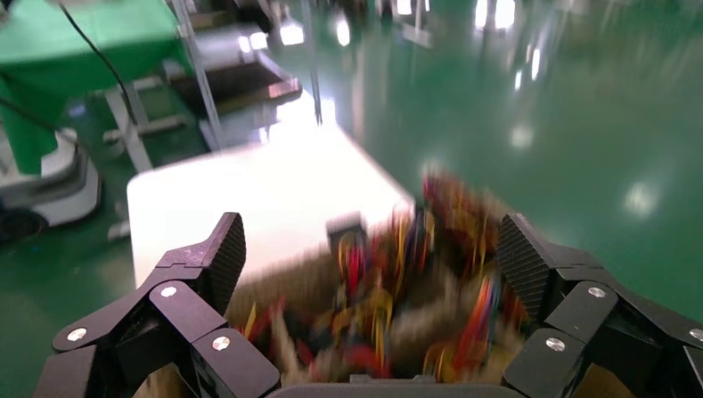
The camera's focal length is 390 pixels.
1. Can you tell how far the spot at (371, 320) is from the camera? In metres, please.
0.344 m, roughly.
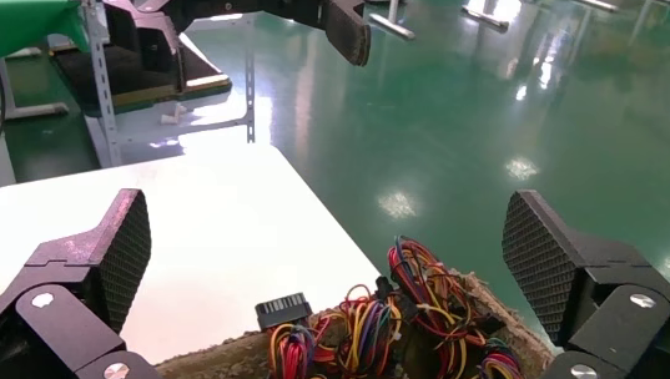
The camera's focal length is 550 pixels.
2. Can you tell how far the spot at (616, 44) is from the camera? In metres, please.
4.061 m, roughly.
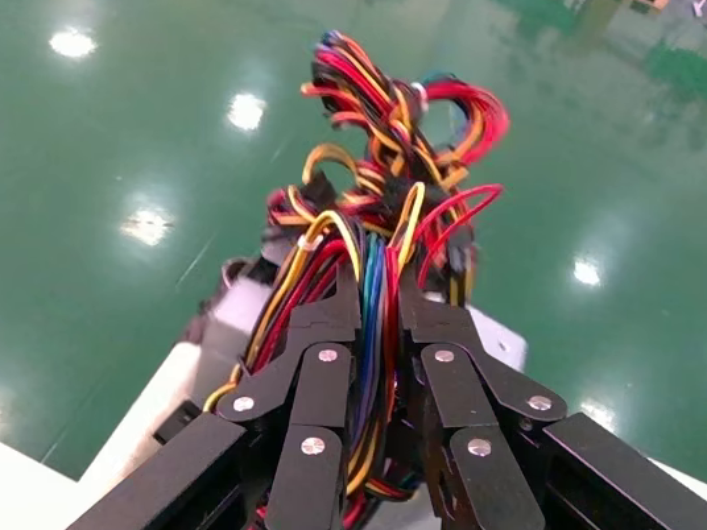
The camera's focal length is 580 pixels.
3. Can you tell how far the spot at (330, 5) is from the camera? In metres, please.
3.002 m, roughly.
